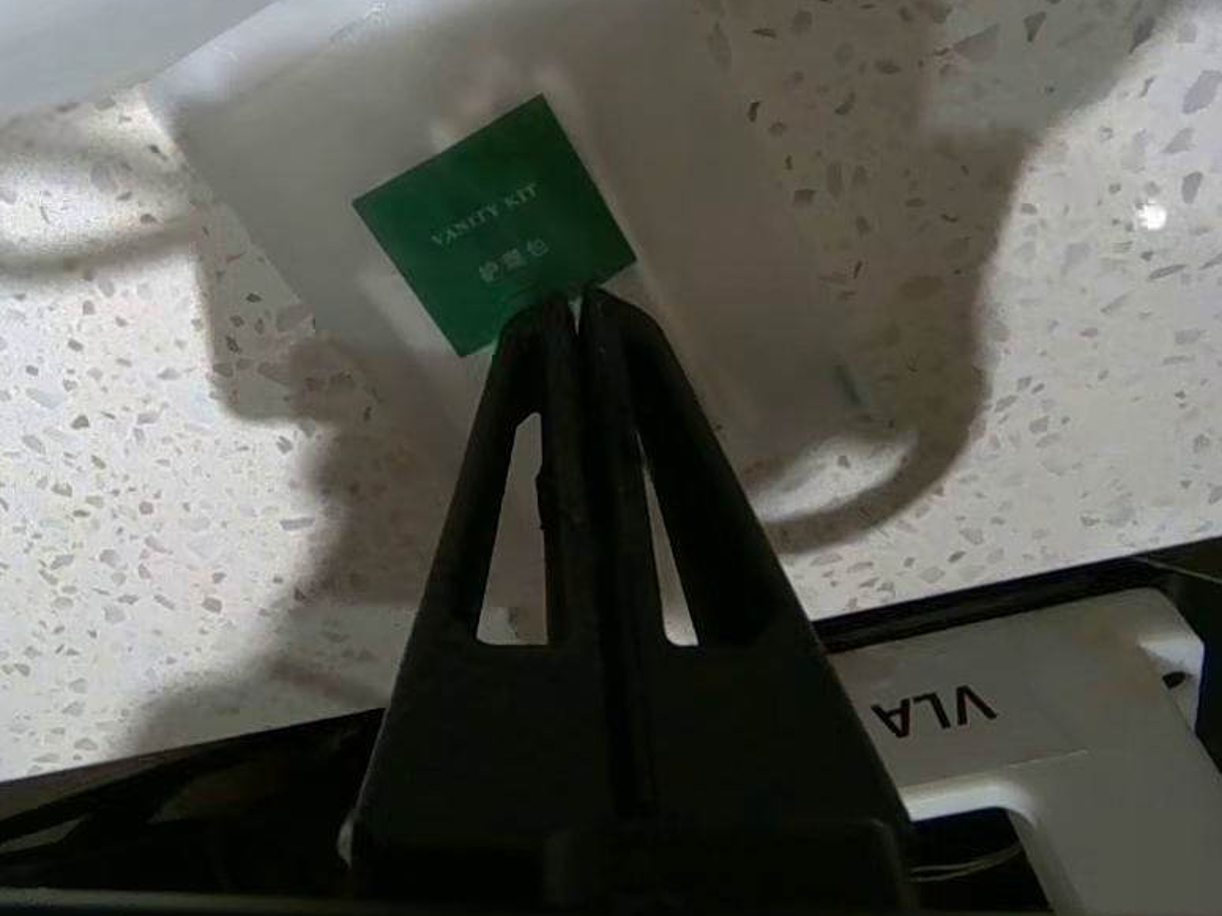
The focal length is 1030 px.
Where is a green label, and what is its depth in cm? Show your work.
Position in the image: (495, 230)
Opposite edges: (407, 281), (588, 178)
Size in the image = √((588 − 407)² + (281 − 178)²) = 208 px
Real size ≈ 2.9 cm
Distance from the camera = focal length × real size ÷ size in the image = 1030 × 2.9 ÷ 208 = 14.4 cm
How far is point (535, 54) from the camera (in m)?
0.130
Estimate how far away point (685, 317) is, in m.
0.152
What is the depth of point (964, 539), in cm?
18.1
